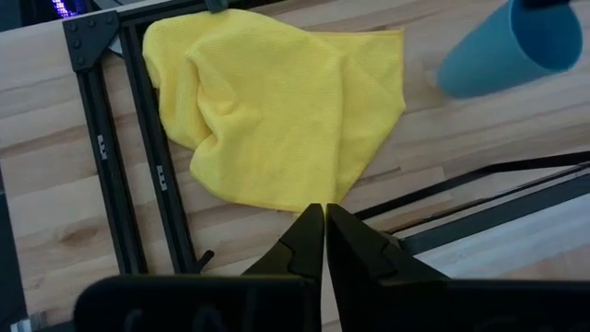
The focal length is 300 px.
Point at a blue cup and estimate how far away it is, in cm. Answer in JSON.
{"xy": [507, 41], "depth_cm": 24.0}
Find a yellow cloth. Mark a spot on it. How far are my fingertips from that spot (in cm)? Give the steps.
Where the fingertips would meet: at (324, 221), depth ≈ 11.0 cm
Yellow cloth: at (281, 97), depth ≈ 35.0 cm
Ahead = object depth - fingertip depth = 35.0 - 11.0 = 24.0 cm
Right of the fingertips ≈ -2.8 cm
Down from the fingertips ≈ -10.3 cm
Straight-line distance = √(ahead² + right² + down²) = √(24.0² + (-2.8)² + (-10.3)²) = 26.3 cm
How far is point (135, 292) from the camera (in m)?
0.035
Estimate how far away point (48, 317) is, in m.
0.326
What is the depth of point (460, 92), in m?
0.328
